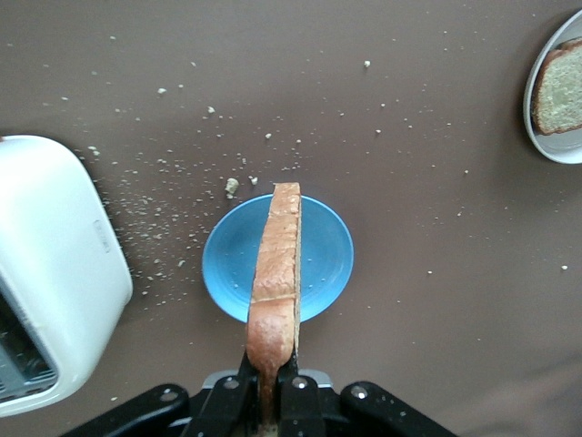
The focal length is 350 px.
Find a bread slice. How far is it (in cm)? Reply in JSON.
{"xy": [556, 105], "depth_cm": 43.2}
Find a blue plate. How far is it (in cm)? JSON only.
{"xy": [231, 249], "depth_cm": 45.5}
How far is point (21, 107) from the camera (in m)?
0.358
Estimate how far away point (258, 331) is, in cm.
12.2
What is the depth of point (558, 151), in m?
0.468
